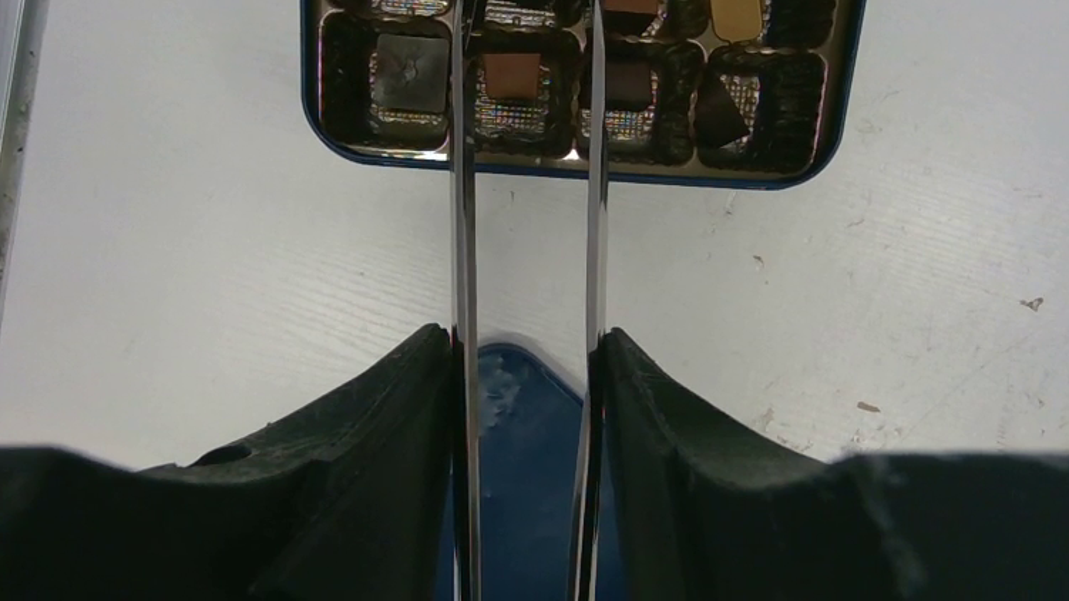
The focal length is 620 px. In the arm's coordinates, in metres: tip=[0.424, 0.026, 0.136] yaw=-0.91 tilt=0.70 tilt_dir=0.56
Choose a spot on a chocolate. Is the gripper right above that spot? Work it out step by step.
Chocolate: at (413, 59)
Where the gripper would land: (514, 251)
Offset right in the image ~ -0.037 m
Offset up in the image ~ 0.077 m
Image right, in the arm's axes = (cos(yaw), sin(yaw)) = (cos(-0.91), sin(-0.91)) = (0.614, -0.790)
Image up, in the arm's axes = (-sin(yaw), cos(yaw)) = (0.790, 0.614)
Move = offset right * image right + offset up * image up = -0.037 * (0.614, -0.790) + 0.077 * (0.790, 0.614) = (0.038, 0.077) m
New position = tip + move = (0.424, 0.026) + (0.038, 0.077) = (0.462, 0.103) m
Distance to move = sqrt(0.038**2 + 0.077**2) = 0.086 m
Lined up (within 0.02 m)? 0.086 >= 0.02, so no
